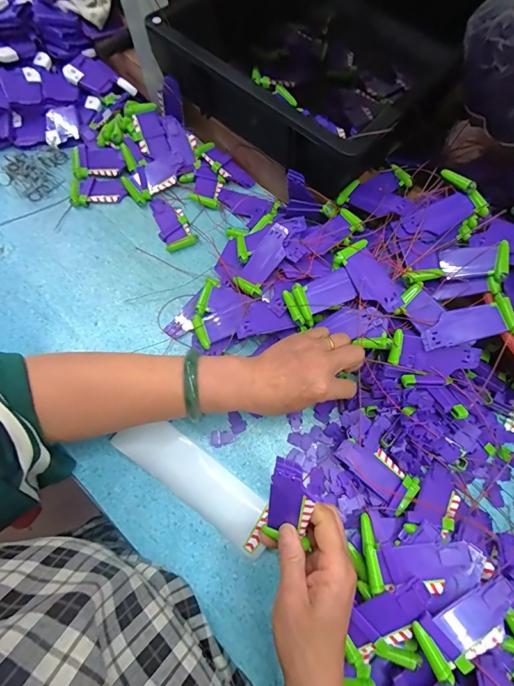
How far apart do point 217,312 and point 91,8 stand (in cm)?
52.7

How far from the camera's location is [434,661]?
0.894ft

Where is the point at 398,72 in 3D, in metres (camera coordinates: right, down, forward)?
(0.215, -0.406, 0.521)

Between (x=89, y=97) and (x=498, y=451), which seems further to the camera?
(x=89, y=97)

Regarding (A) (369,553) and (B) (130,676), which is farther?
(A) (369,553)

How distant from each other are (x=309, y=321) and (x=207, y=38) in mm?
409

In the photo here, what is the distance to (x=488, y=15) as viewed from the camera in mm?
388

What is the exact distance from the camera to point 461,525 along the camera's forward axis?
33.5cm

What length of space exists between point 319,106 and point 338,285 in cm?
29.0

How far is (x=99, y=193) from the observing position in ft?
1.743

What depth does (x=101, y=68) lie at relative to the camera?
59.6 cm

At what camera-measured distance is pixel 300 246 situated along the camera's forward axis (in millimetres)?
426

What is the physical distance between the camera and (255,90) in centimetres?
39.8

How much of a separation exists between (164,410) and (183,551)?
144mm

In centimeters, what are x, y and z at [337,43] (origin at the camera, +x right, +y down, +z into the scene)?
(12.7, -46.0, 54.3)

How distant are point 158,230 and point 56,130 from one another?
23.2 centimetres

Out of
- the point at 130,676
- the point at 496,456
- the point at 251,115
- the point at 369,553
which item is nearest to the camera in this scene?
the point at 130,676

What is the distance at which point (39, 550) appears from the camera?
266 millimetres

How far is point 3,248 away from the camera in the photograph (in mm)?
513

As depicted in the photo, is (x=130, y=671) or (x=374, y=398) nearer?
(x=130, y=671)

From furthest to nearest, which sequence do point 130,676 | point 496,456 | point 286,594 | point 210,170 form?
1. point 210,170
2. point 496,456
3. point 286,594
4. point 130,676

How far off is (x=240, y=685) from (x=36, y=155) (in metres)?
0.688

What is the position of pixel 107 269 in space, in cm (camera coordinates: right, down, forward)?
(-19.1, -9.6, 49.6)
